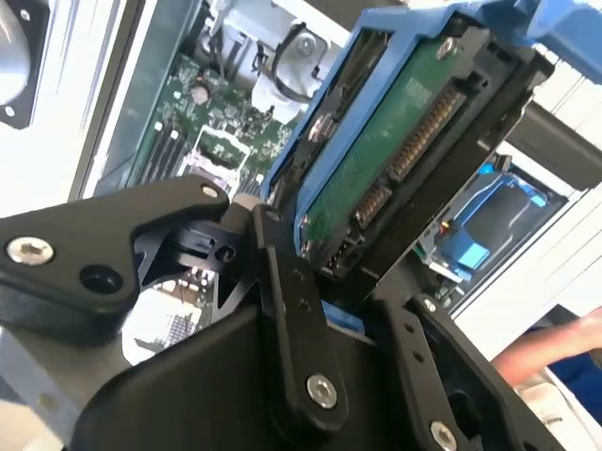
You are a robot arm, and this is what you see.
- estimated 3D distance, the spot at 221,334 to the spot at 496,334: 29.4 inches
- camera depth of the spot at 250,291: 3.9 inches
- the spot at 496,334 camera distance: 27.2 inches
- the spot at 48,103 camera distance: 19.2 inches
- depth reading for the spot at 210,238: 4.3 inches
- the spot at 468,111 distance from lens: 3.5 inches
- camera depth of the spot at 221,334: 3.0 inches
